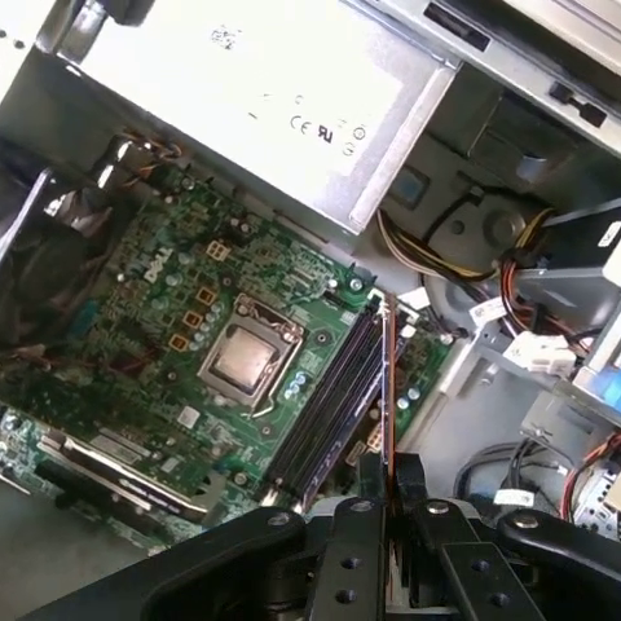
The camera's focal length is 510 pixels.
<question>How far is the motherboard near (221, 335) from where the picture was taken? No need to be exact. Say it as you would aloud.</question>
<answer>Thirty-four centimetres.</answer>
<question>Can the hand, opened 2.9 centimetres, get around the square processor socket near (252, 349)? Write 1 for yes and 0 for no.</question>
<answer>0</answer>
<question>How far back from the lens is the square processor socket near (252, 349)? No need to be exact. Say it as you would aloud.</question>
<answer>Thirty-five centimetres.</answer>
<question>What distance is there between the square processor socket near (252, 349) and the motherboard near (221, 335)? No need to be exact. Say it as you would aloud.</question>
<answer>Two centimetres.</answer>
